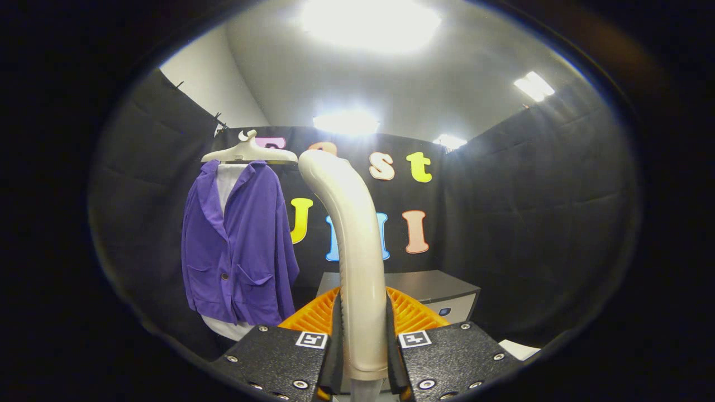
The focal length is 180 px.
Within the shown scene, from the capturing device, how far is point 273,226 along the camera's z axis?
0.46 metres

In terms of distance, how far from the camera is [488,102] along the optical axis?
1.85 metres

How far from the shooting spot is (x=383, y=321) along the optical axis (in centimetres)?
9.3

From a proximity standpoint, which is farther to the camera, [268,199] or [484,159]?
[484,159]

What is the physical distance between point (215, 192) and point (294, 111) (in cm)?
302.7

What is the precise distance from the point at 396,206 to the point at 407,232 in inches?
7.50

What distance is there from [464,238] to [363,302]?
3.475 feet

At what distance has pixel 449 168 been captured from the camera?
47.00 inches

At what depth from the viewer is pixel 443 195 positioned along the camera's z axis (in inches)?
46.06

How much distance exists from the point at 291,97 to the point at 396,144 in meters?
2.23

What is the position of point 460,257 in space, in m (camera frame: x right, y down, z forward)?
(0.580, 0.340, 0.955)

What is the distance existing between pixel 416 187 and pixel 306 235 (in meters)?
0.77

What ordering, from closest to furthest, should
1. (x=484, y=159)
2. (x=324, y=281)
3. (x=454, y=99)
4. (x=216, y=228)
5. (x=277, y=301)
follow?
1. (x=216, y=228)
2. (x=277, y=301)
3. (x=324, y=281)
4. (x=484, y=159)
5. (x=454, y=99)

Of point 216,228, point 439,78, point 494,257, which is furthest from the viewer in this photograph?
point 439,78

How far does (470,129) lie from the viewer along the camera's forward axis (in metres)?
2.76

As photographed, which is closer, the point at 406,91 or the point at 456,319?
the point at 456,319

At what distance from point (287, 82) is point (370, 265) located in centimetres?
293.7

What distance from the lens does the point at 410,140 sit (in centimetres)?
131.5

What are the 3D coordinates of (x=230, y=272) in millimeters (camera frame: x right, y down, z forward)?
(-360, 199, 371)

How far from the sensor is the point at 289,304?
0.43 metres

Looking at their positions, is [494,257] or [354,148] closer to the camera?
[494,257]

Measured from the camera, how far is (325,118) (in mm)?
2846

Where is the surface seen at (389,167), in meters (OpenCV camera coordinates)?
(0.172, -0.315, 1.189)
